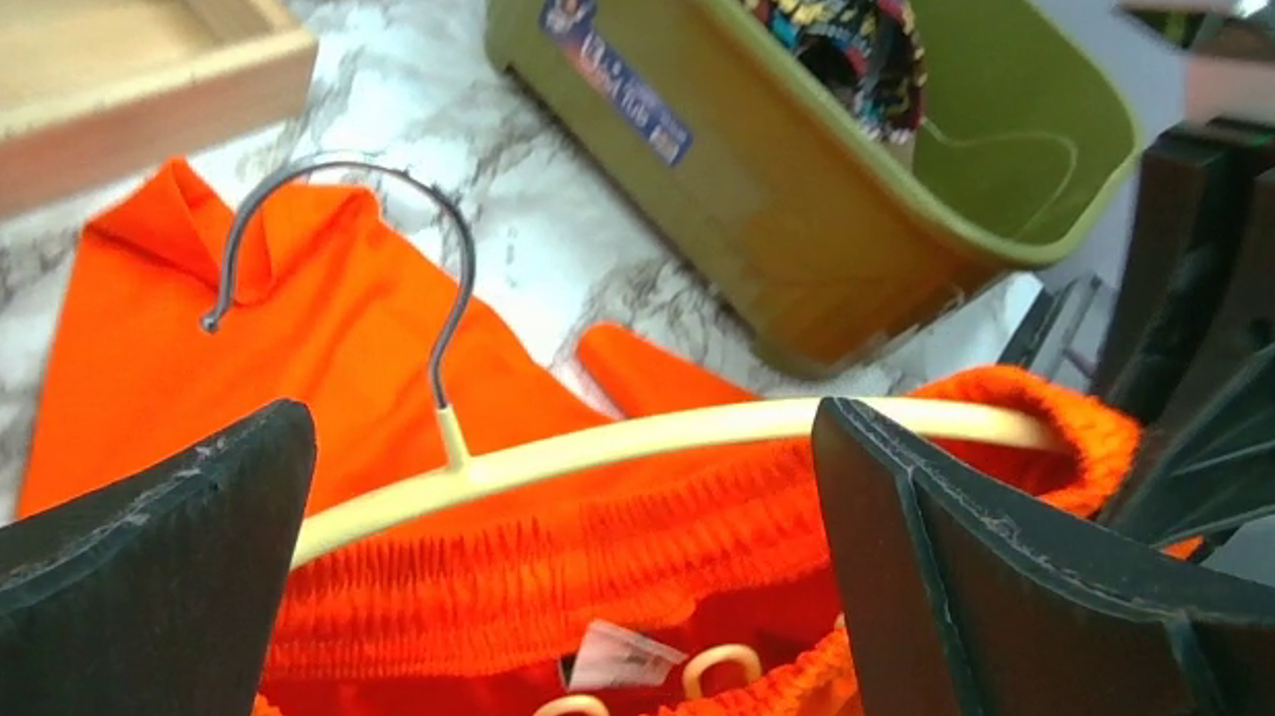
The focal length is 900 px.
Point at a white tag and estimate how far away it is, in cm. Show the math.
Location: (624, 659)
Edges: (578, 652), (659, 684)
Apparent size = sqrt((659 - 578)^2 + (684 - 652)^2) = 87 px
Actual size: about 2.8 cm
Distance from the camera = focal length * actual size / apparent size = 900 * 2.8 / 87 = 29.0 cm
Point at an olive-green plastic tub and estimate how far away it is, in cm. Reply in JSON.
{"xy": [843, 245], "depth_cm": 44.8}
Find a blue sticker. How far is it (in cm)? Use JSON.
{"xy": [568, 15], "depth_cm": 50.5}
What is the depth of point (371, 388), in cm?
41.9
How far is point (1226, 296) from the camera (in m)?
0.244
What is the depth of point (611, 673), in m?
0.286
